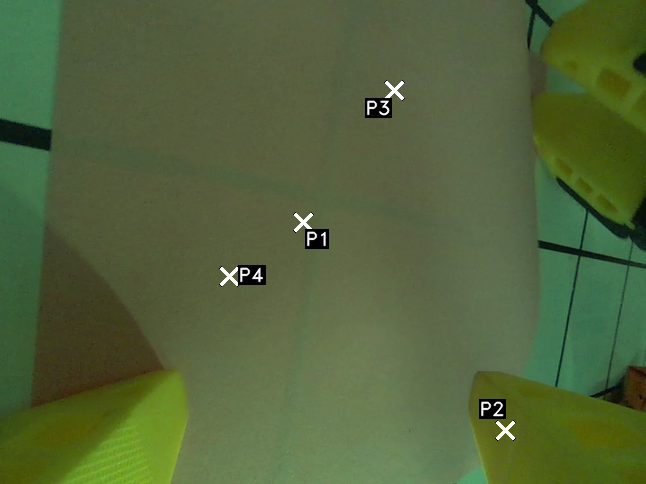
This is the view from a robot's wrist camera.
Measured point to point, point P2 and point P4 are 0.068 m apart.
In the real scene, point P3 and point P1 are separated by 0.053 m, point to point.
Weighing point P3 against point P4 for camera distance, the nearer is point P4.
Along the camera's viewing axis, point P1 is 0.111 m out.
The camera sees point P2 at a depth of 0.078 m.
